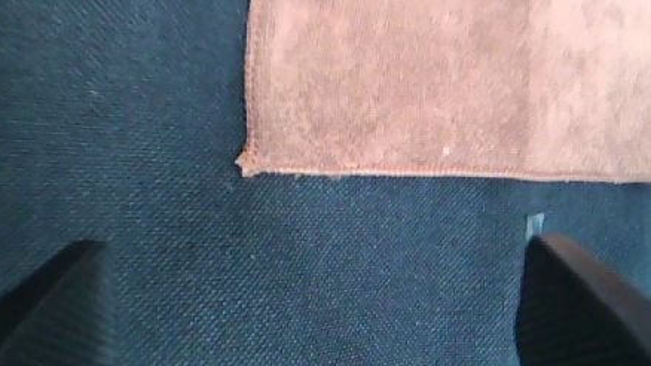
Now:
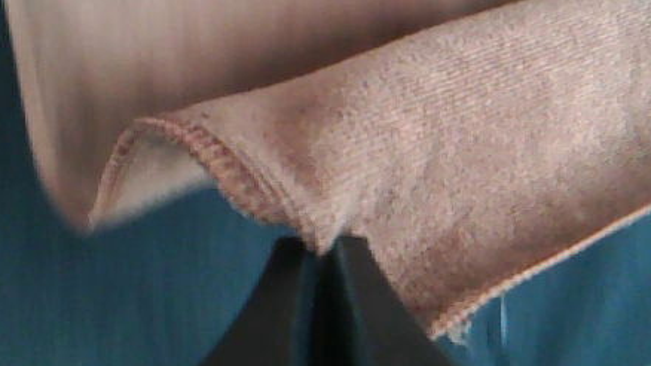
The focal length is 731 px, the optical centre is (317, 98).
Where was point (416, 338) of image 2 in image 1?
on the gripper
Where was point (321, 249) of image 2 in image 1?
on the gripper
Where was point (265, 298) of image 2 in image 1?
on the gripper
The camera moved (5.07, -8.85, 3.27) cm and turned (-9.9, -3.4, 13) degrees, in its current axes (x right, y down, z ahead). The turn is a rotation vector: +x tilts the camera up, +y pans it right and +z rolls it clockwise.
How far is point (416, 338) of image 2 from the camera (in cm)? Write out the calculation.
Same point in image 1: it moves with the camera, so can't triangulate
Depth ~ 8.6 cm
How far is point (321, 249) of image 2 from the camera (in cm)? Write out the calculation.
Same point in image 1: it moves with the camera, so can't triangulate
Depth ~ 11.0 cm
